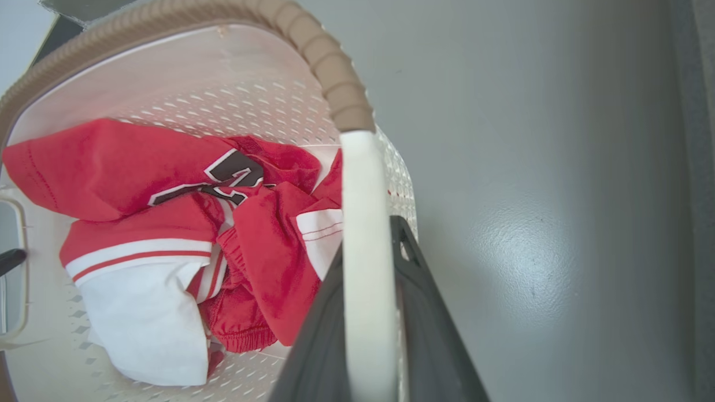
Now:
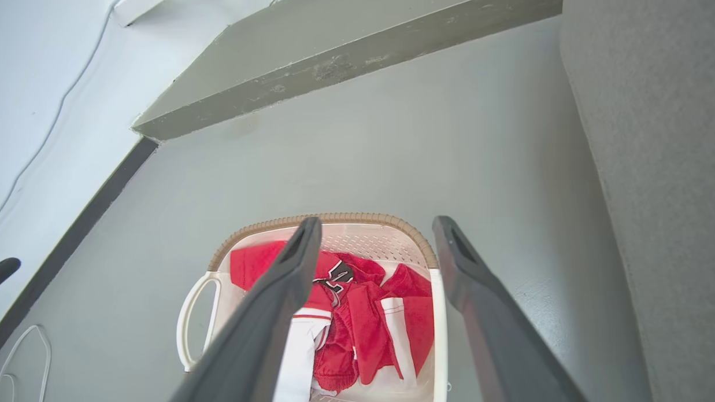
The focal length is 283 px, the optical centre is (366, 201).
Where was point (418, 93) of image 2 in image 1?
out of view
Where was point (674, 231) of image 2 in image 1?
out of view
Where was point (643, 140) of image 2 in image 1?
out of view
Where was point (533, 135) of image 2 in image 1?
[588, 21]
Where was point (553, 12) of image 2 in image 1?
out of view
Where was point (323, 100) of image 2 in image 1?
out of view
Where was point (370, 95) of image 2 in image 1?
out of view
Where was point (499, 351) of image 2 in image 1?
on the gripper
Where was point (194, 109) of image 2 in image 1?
out of view
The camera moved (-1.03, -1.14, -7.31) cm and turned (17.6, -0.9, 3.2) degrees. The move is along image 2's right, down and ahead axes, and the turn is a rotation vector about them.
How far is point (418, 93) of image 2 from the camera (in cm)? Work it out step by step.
Match in image 1: out of view, so can't triangulate
Depth by eye ≈ 49.5 cm
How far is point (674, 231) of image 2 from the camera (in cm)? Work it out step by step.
Match in image 1: out of view, so can't triangulate
Depth by eye ≈ 15.6 cm
